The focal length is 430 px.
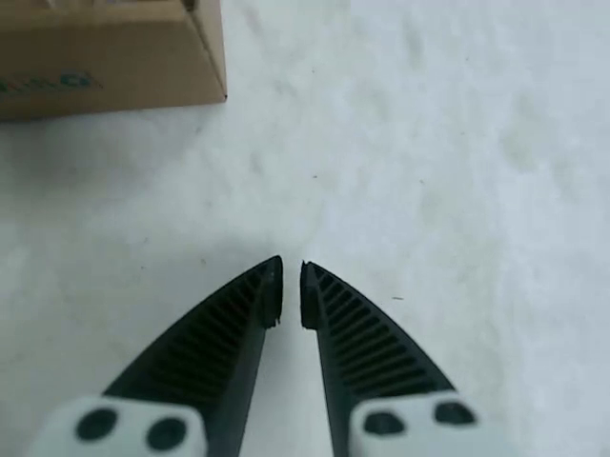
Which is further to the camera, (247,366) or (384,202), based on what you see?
(384,202)

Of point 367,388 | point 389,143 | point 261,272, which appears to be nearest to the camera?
point 367,388

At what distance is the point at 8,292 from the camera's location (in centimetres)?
15.9

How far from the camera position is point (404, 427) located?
75 mm

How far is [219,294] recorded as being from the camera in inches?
4.65

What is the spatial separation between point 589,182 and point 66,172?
203 mm

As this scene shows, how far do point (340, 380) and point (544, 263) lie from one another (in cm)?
11.1

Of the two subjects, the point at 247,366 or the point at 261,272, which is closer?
the point at 247,366

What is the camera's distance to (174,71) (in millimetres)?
140

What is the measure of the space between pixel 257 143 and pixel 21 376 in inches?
4.79

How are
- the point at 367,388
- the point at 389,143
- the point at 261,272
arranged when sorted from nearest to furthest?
the point at 367,388 → the point at 261,272 → the point at 389,143

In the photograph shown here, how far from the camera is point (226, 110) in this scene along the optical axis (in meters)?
0.171

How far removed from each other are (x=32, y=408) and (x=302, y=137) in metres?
0.140

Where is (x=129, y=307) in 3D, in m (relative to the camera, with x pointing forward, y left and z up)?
(0.159, 0.069, -0.029)

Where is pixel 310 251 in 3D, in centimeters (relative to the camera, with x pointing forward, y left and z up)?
(16.3, 0.2, -0.9)

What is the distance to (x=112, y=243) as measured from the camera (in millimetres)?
163

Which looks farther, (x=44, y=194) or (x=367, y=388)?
(x=44, y=194)

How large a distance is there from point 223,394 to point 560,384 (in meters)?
0.132

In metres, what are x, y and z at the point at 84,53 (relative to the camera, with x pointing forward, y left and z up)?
(0.121, 0.065, 0.049)

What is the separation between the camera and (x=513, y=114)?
17.2 cm

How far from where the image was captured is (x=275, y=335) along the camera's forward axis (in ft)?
0.519

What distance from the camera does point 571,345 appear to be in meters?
0.159

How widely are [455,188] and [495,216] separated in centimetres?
1.9
